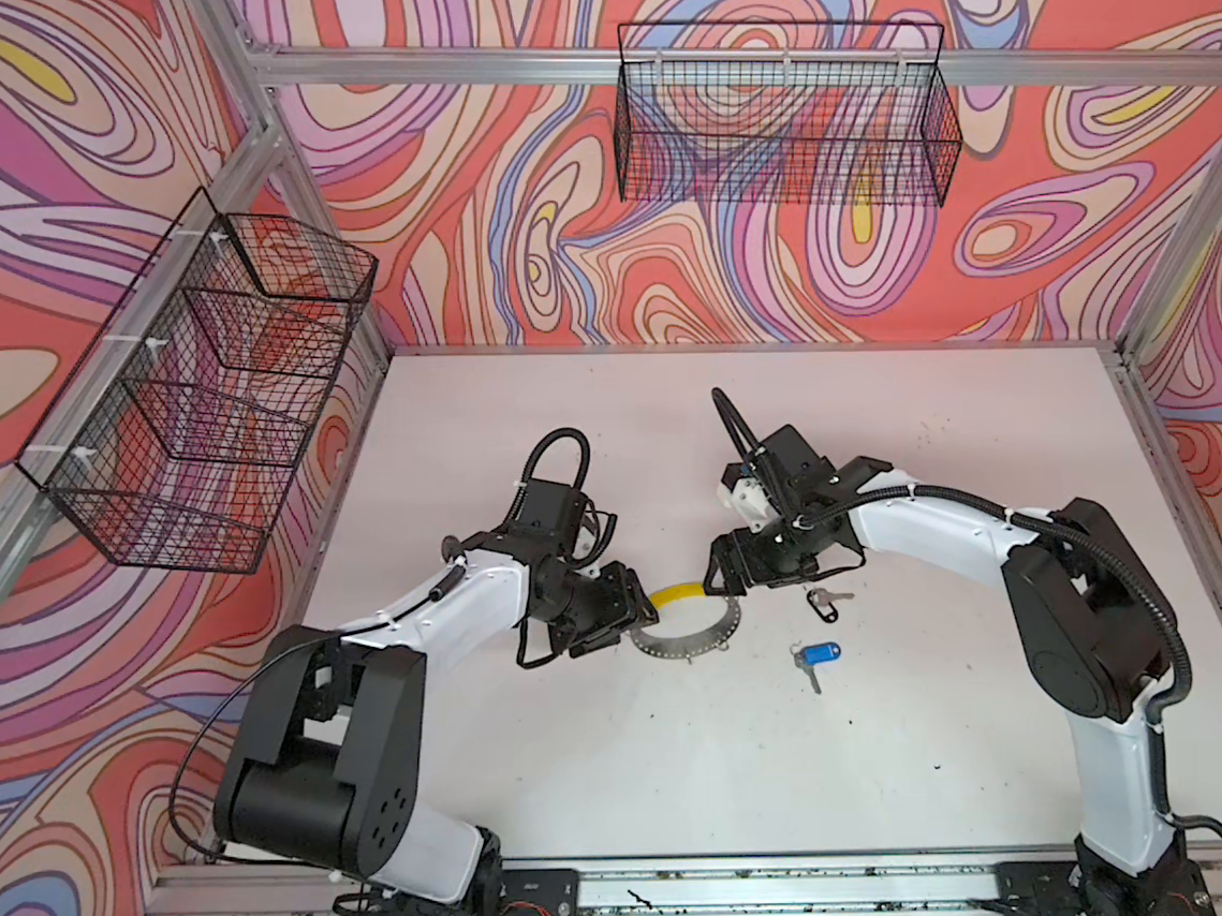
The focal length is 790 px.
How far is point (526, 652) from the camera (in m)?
0.732
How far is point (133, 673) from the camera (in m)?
0.749
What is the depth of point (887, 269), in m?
1.187
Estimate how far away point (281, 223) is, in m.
0.836
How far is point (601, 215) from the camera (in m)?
1.104
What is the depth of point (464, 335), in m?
1.264
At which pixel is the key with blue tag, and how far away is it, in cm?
(827, 652), 91.9 cm
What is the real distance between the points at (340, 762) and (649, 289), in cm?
86.7
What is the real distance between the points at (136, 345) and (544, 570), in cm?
42.3
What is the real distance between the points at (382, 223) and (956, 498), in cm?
88.2
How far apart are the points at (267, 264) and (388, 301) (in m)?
0.222
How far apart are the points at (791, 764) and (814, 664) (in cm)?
11.3
